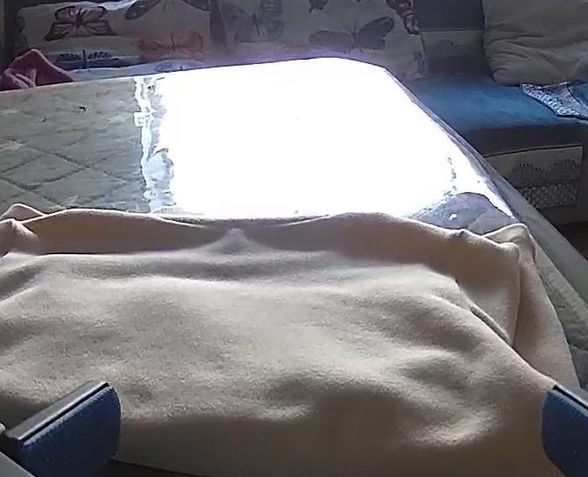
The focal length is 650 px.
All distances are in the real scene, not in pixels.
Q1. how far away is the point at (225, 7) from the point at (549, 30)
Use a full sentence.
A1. From the point at (549, 30) to the point at (225, 7) it is 3.5 ft.

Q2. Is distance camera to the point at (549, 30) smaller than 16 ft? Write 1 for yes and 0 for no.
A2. 1

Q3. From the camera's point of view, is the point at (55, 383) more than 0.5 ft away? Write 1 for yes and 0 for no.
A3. 1

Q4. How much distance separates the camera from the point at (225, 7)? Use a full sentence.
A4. The point at (225, 7) has a depth from the camera of 6.2 ft.

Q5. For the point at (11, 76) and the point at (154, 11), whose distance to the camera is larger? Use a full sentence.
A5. Of the point at (11, 76) and the point at (154, 11), the camera is farther from the point at (154, 11).

